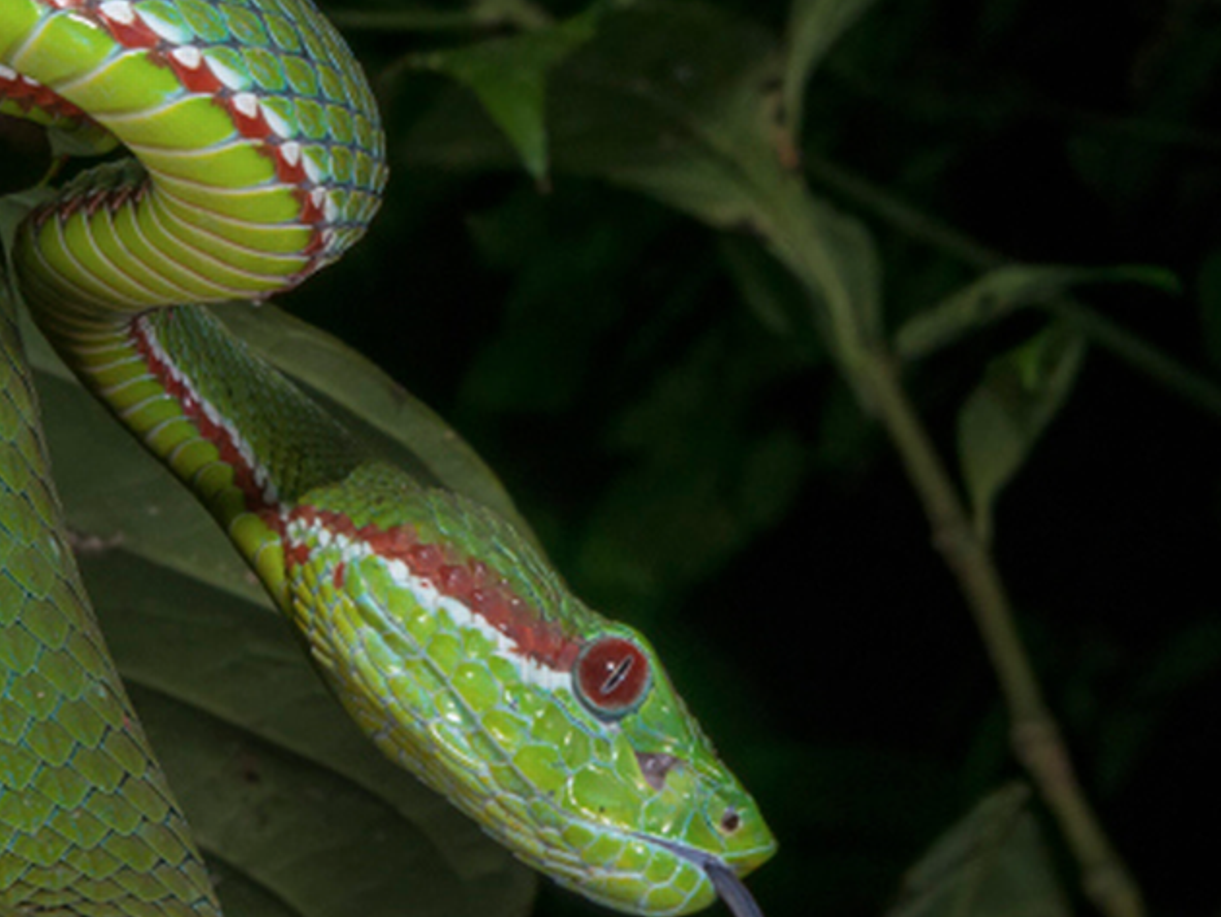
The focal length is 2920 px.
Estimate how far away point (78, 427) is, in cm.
24.7
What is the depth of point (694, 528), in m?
0.358
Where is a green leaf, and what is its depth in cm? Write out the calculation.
Position in the image: (1006, 301)
Edges: (896, 332), (1161, 268)
Span in the image = sqrt((1161 - 896)^2 + (332 - 268)^2) = 273 px
Real span ≈ 2.7 cm
Distance = focal length * real span / span in the image = 2920 * 2.7 / 273 = 28.9 cm
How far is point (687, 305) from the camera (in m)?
0.372
